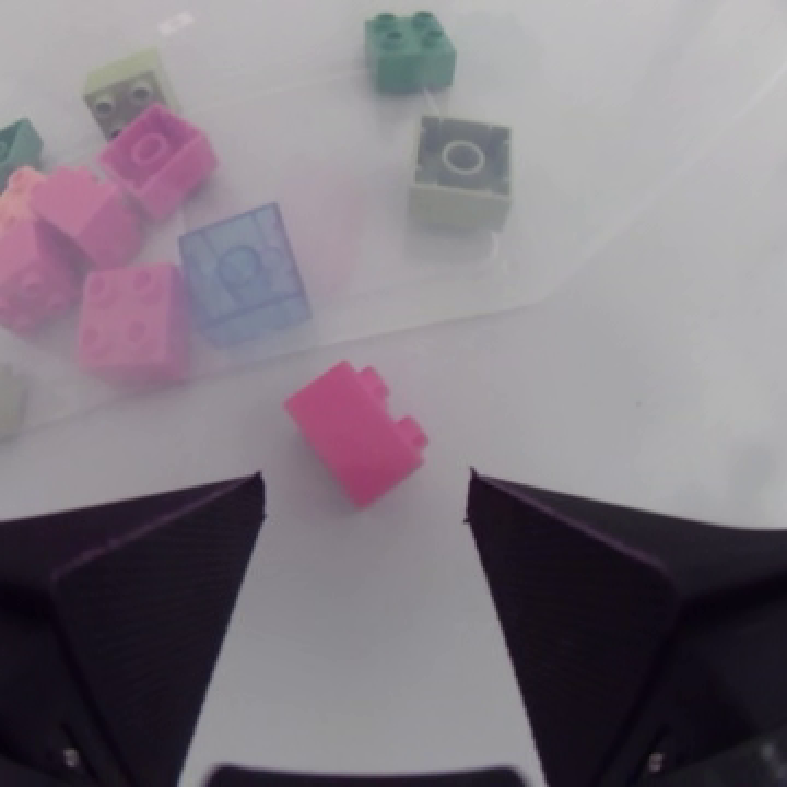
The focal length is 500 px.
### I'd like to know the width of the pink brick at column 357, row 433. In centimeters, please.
1.9cm

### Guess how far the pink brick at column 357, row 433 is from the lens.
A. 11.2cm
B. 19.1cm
A

